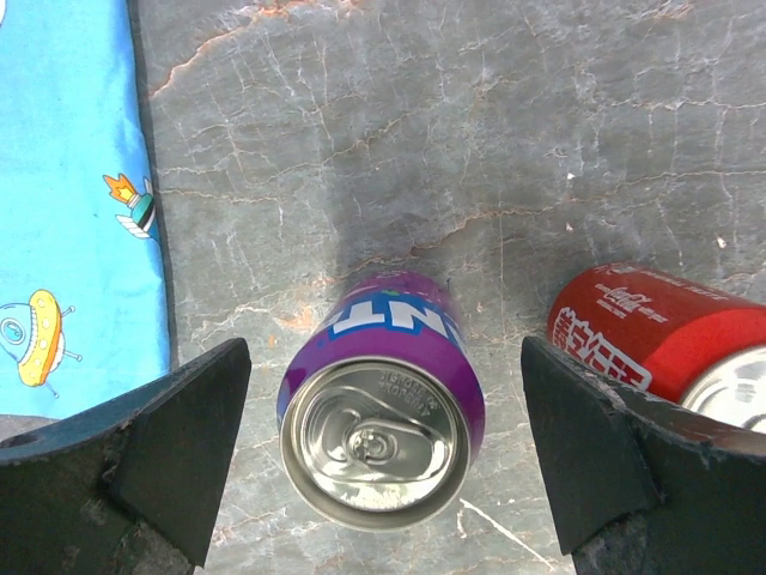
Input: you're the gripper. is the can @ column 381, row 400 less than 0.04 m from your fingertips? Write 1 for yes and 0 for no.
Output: 1
